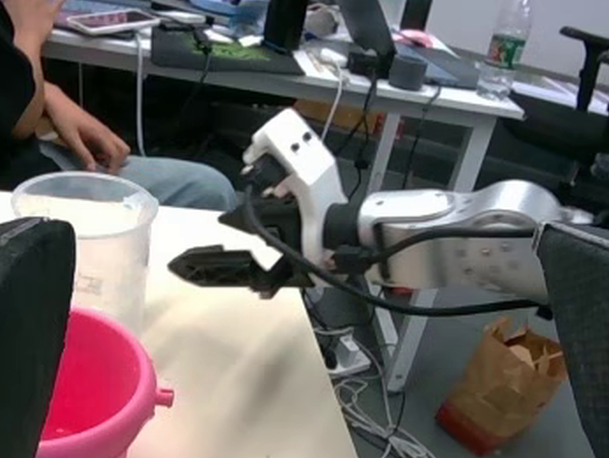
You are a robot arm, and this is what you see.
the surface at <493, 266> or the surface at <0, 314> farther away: The surface at <493, 266>
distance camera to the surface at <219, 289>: 0.476m
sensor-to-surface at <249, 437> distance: 0.389m
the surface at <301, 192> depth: 0.419m
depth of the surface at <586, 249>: 0.089m
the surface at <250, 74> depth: 1.113m
